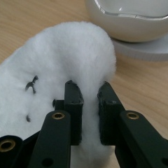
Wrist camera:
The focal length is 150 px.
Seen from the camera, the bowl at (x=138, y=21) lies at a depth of 16.0 cm.
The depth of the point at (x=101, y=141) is 8.3 cm.
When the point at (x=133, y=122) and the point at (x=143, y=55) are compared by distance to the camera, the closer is the point at (x=133, y=122).
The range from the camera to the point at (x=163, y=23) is 16.0 cm.
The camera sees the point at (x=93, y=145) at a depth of 8.2 cm.
